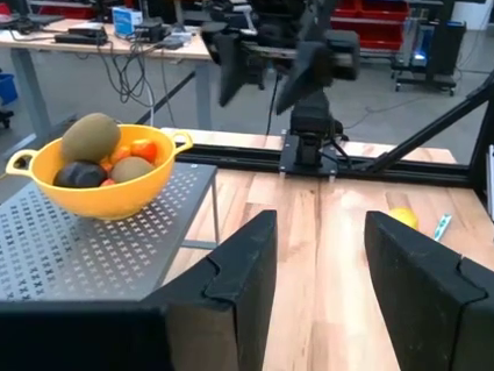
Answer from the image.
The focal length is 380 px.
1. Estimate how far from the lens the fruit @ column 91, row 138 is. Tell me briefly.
Roughly 43cm from the viewpoint.
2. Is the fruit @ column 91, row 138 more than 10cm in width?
no
